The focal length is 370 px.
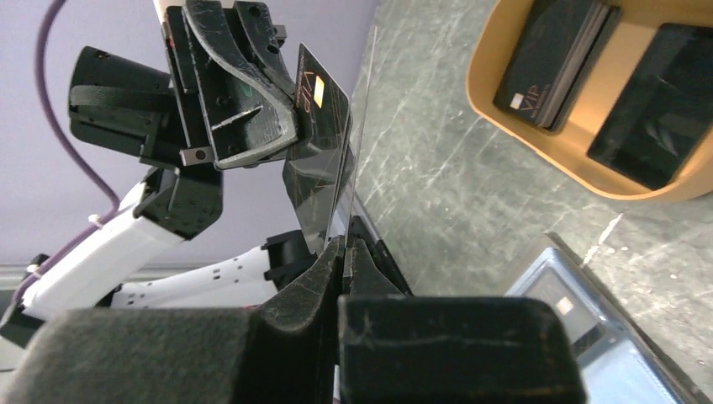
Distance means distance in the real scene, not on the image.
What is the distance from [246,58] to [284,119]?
0.072 m

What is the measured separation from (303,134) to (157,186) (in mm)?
232

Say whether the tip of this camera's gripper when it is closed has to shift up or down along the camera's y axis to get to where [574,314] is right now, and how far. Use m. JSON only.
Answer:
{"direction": "down", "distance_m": 0.056}

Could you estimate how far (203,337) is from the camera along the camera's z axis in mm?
32

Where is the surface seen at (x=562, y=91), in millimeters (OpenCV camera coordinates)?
(142, -78, 258)

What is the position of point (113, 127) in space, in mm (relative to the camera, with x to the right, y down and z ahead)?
(-189, -55, 273)

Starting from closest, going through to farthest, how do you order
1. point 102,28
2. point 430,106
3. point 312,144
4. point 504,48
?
1. point 312,144
2. point 504,48
3. point 430,106
4. point 102,28

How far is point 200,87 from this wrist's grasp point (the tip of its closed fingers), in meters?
0.141

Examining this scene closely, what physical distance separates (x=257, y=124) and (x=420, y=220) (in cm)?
27.8

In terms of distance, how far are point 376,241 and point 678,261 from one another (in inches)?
14.72

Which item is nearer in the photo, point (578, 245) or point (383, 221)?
point (578, 245)

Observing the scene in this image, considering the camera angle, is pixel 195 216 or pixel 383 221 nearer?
pixel 195 216

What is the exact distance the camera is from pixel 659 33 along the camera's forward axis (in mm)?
211

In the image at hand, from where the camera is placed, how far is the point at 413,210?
1.492 ft

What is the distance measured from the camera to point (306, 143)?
169 mm

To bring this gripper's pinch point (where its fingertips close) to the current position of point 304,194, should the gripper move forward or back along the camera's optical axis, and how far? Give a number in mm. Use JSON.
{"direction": "forward", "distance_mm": 31}

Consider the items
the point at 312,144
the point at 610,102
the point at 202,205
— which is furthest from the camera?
the point at 202,205

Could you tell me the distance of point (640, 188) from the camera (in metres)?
0.213

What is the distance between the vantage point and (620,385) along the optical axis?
8.57 inches

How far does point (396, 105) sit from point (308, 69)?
37.3 centimetres

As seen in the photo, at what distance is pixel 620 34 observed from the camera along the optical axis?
23.3 centimetres

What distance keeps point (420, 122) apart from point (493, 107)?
14.9cm

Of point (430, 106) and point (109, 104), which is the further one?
point (430, 106)

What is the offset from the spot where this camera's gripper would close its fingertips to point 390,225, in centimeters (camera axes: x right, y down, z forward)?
(4.4, 1.6, 35.9)

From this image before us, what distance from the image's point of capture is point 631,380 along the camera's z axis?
21.2 cm

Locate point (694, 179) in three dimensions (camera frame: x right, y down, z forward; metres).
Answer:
(0.157, -0.010, 0.171)

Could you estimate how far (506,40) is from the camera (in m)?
0.293
